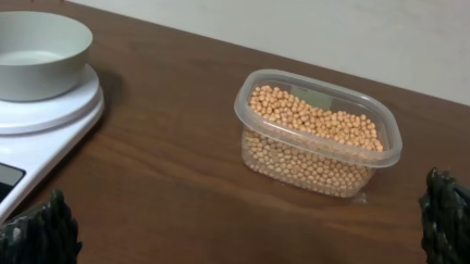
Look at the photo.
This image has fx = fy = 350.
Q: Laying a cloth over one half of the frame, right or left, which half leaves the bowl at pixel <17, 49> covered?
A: left
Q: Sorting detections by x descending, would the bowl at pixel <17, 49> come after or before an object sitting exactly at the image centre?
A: after
